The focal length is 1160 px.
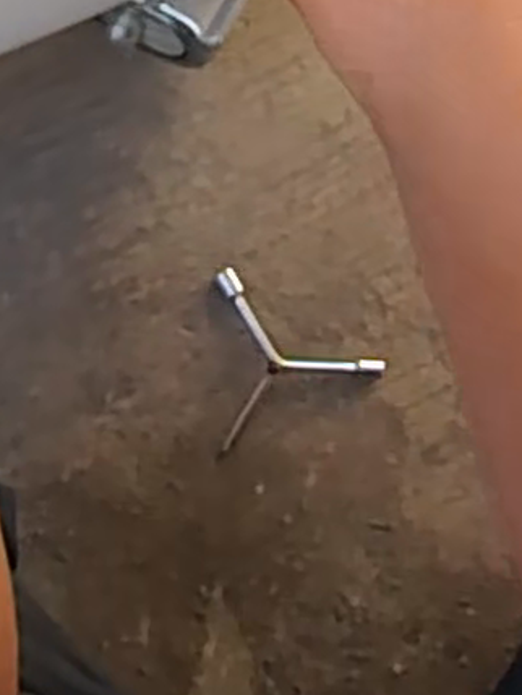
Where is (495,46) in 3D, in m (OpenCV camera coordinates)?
(0.045, -0.058, 0.222)

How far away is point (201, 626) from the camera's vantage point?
81.2 centimetres

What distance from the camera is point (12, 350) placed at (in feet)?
2.596

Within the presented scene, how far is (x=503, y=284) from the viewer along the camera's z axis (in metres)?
0.252

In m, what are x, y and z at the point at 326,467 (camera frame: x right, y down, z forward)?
(0.047, 0.085, 0.821)

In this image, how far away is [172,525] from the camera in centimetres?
81.1

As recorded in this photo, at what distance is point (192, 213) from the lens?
0.818 metres

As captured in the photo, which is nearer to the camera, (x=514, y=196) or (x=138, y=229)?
(x=514, y=196)

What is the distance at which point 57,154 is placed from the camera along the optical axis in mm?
802

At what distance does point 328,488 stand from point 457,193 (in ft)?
1.964

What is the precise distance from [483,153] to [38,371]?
1.966 ft

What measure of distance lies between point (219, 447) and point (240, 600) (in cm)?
10.9

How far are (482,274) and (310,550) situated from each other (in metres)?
0.590

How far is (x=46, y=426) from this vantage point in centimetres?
79.6

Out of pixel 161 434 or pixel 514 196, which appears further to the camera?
pixel 161 434

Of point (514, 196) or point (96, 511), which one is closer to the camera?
point (514, 196)

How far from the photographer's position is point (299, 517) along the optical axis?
0.821 m

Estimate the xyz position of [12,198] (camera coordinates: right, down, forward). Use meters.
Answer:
(-0.169, -0.101, 0.794)

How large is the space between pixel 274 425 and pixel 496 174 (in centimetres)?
58.8

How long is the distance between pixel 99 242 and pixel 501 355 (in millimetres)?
569

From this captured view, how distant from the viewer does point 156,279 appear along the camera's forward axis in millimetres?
812
